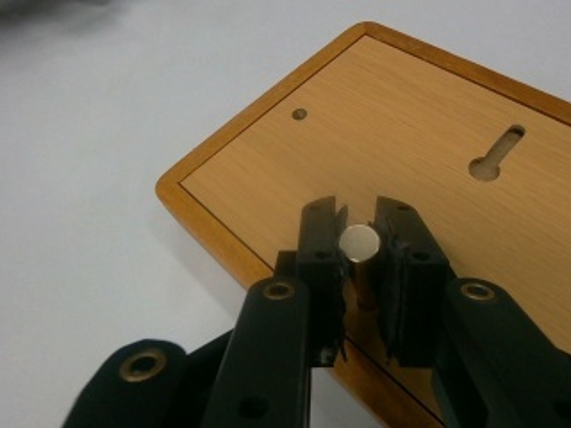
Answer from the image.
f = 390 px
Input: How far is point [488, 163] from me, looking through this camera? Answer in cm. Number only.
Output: 13.8
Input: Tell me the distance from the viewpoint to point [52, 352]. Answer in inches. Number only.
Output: 5.5
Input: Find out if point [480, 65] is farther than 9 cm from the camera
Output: yes
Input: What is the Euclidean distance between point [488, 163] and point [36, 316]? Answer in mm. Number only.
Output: 175
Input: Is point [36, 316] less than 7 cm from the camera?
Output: no
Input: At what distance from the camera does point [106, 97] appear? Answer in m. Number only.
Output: 0.210
